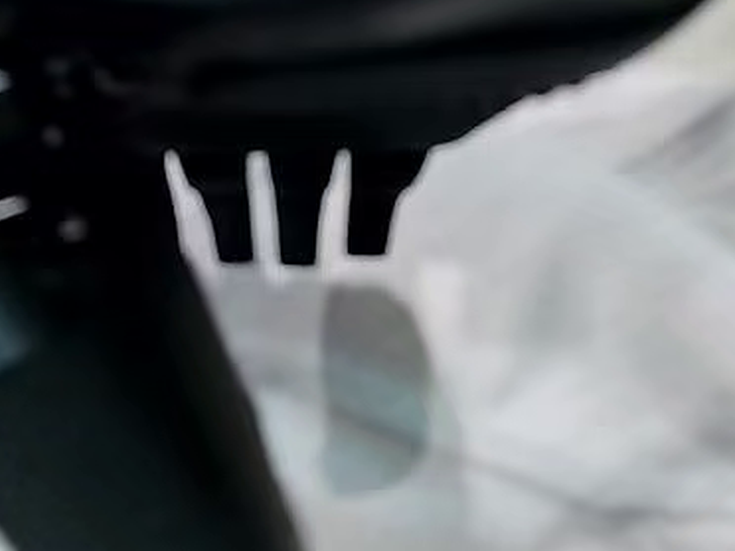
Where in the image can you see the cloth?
(641,447)

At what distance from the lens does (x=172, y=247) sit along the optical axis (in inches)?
2.24

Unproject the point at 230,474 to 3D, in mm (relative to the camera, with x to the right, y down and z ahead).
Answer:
(-15, 22, 62)

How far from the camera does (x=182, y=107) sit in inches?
2.34

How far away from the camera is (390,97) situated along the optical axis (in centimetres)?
6.6

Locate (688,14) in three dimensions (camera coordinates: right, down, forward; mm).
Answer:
(35, -28, 72)

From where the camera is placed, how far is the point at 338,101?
6.5 centimetres

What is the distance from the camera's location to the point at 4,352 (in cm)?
4.6

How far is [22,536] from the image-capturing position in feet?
0.18

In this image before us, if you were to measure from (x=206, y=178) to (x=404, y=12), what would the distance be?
72mm

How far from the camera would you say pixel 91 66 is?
2.03 inches

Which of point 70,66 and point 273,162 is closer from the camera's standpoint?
point 70,66

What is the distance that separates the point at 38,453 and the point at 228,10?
4.2 cm

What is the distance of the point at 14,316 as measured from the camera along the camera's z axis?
0.05 metres

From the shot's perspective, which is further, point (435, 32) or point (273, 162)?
point (273, 162)

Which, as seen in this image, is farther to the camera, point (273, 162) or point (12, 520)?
point (273, 162)

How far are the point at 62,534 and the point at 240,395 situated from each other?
0.89 inches
